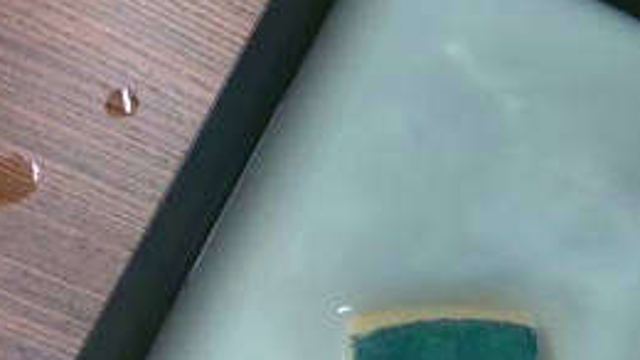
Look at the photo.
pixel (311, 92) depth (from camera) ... 26.4 cm.
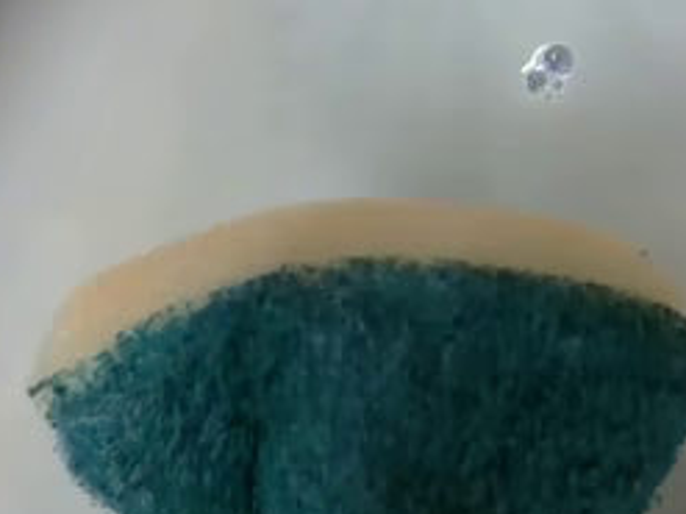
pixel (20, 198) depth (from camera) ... 13.3 cm.
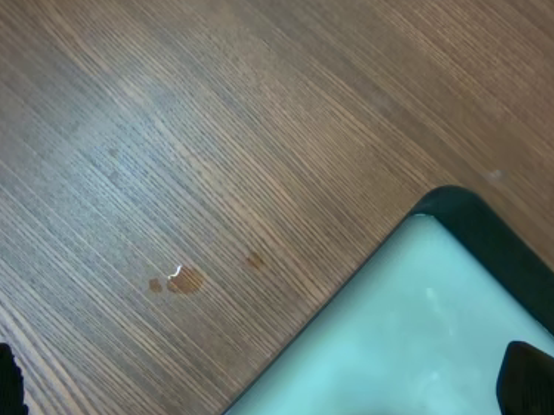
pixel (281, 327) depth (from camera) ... 27.8 cm.
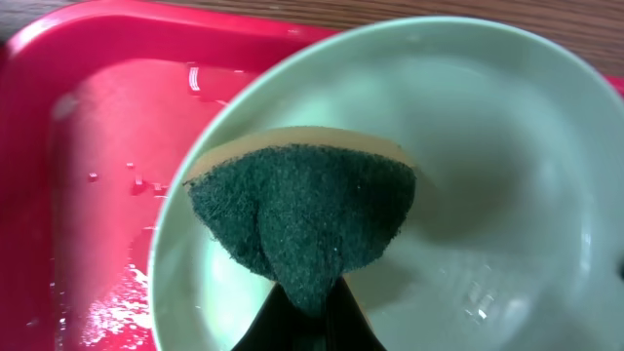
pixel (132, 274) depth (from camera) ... 12.5 cm.
